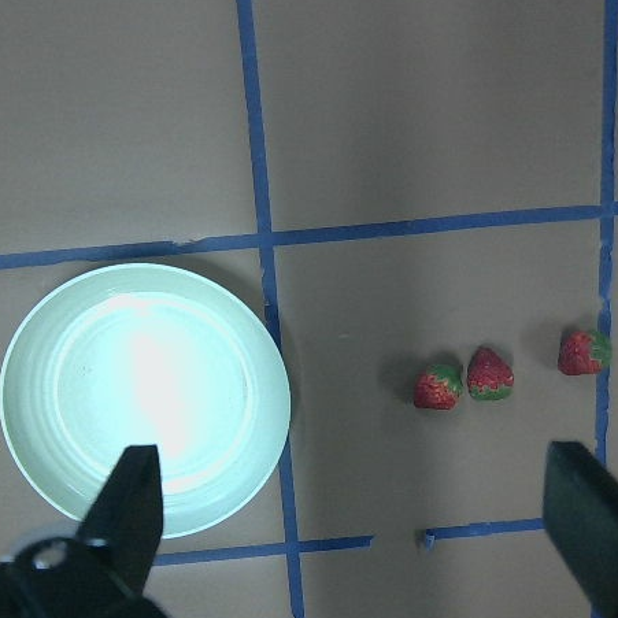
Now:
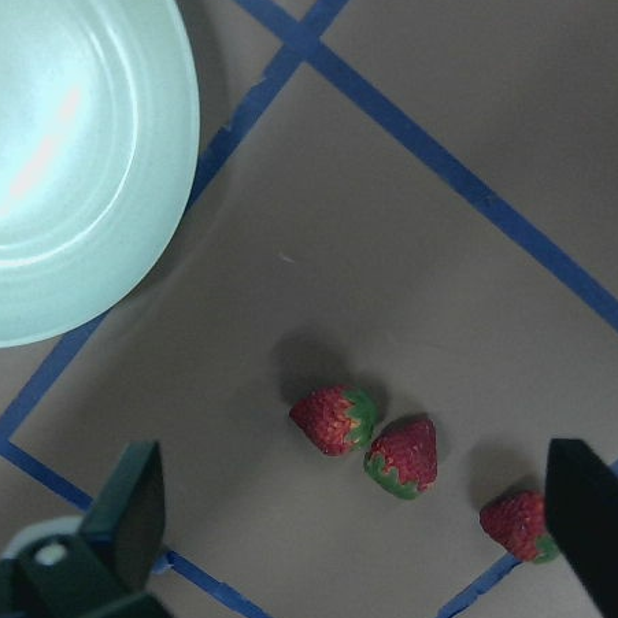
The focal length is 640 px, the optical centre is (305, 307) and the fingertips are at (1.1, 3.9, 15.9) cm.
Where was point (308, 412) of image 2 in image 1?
[421, 396]
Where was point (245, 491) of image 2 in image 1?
[432, 464]
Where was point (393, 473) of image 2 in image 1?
[487, 388]
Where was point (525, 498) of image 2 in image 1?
[568, 340]
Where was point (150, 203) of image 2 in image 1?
[263, 367]
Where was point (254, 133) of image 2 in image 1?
[280, 296]
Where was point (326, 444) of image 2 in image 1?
[443, 403]
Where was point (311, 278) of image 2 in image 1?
[364, 334]
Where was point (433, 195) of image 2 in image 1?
[382, 247]
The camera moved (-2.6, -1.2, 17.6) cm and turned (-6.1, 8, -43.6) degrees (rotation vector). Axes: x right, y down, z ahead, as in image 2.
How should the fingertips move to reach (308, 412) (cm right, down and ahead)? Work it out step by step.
Same point in image 1: (421, 396)
Lens distortion: small
With the camera's turn undone = (421, 396) rotated by (6.1, -8, 43.6) degrees = (271, 355)
Shift in y = 355 − 412 = -57 px
Pixels from centre = 355 − 307 = 48 px
Depth = (focal length × move down − pixels from centre × move ahead) / shift = (640 × (-1.2) − 48 × 17.6) / (-57) = (-768 − 844.8) / (-57) = -1612.8 / (-57) = 28.3 cm
Right of the camera = (x − centre x) × depth / focal length = (308 − 305) × 28.3 / 640 = 0.1 cm
Down from the camera = (y − centre y) × depth / focal length = (412 − 307) × 28.3 / 640 = 4.6 cm
From the fingertips = (right, down, depth) − fingertips = (0.1, 4.6, 28.3) − (1.1, 3.9, 15.9) = (-1.0, 0.7, 12.4) cm
Would closing now pinch that exact spot? no
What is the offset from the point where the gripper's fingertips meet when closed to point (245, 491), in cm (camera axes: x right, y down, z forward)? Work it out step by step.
Same point in image 1: (432, 464)
Lens distortion: small
With the camera's turn undone = (432, 464) rotated by (6.1, -8, 43.6) degrees = (233, 409)
Shift in y = 409 − 491 = -82 px
Pixels from centre = 409 − 307 = 102 px
Depth = (focal length × move down − pixels from centre × move ahead) / shift = (640 × (-1.2) − 102 × 17.6) / (-82) = (-768 − 1795.2) / (-82) = -2563.2 / (-82) = 31.3 cm
Right of the camera = (x − centre x) × depth / focal length = (245 − 305) × 31.3 / 640 = -2.9 cm
Down from the camera = (y − centre y) × depth / focal length = (491 − 307) × 31.3 / 640 = 9.0 cm
From the fingertips = (right, down, depth) − fingertips = (-2.9, 9.0, 31.3) − (1.1, 3.9, 15.9) = (-4.0, 5.1, 15.4) cm
Would closing now pinch that exact spot? no
